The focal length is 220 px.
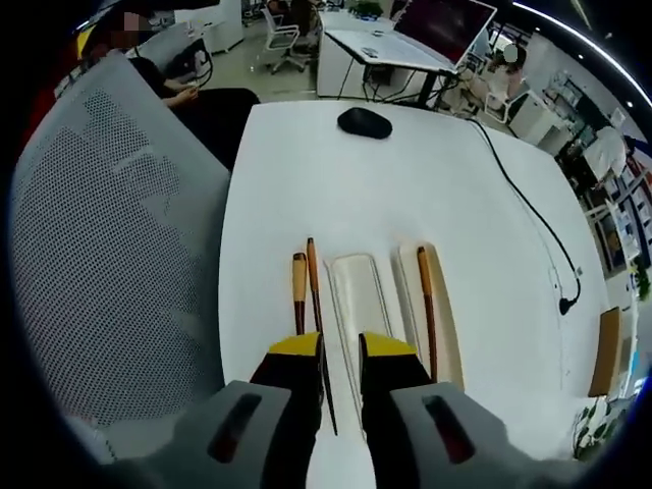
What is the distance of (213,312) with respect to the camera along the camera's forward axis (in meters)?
0.234

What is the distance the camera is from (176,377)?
5.88 inches

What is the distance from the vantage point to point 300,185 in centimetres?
28.8

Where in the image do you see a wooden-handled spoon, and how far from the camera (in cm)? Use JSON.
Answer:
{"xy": [299, 290], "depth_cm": 22.1}

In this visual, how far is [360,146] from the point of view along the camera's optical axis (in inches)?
13.33

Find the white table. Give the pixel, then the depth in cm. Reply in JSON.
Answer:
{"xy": [428, 194], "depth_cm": 30.8}

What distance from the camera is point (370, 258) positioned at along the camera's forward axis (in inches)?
9.83

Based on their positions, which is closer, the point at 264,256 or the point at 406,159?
the point at 264,256

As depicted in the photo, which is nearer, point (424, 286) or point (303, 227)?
point (424, 286)

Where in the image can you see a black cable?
(543, 221)

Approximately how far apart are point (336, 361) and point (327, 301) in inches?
2.61

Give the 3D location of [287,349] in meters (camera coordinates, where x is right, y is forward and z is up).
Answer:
(-0.022, 0.087, -0.051)

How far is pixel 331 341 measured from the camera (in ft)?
0.674

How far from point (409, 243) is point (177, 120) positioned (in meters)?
0.337

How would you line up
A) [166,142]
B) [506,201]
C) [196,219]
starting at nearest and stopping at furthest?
[166,142]
[196,219]
[506,201]

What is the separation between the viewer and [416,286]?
236 mm

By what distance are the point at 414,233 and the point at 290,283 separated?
0.168 meters

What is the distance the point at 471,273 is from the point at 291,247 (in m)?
0.242

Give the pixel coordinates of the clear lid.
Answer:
(359, 295)

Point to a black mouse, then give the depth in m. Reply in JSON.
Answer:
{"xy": [365, 122], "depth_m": 0.341}

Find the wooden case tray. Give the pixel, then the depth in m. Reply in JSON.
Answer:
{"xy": [446, 316], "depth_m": 0.211}

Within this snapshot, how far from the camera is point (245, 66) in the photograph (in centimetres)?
211.3

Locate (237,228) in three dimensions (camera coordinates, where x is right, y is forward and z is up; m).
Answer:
(-0.124, 0.250, 0.012)
